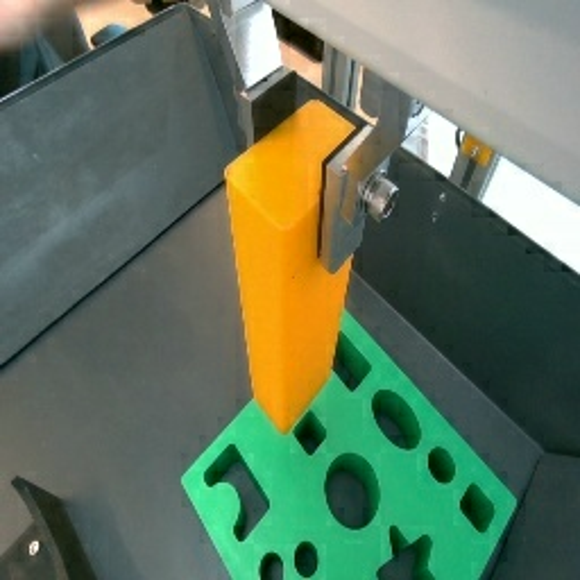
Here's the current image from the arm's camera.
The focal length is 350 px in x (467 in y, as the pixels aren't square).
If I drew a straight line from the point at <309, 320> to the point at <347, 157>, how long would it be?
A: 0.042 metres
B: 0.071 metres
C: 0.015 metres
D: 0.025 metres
B: 0.071 metres
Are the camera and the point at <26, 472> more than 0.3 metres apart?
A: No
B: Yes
B: Yes
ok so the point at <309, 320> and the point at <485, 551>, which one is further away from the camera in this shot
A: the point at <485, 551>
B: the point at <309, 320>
A: the point at <485, 551>
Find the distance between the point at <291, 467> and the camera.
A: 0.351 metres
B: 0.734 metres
A: 0.351 metres
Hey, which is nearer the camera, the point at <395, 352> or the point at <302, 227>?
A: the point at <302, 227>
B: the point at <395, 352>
A: the point at <302, 227>
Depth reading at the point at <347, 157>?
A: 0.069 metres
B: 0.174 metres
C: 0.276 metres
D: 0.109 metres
D: 0.109 metres
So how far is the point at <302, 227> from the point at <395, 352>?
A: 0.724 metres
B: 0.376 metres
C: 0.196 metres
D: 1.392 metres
B: 0.376 metres
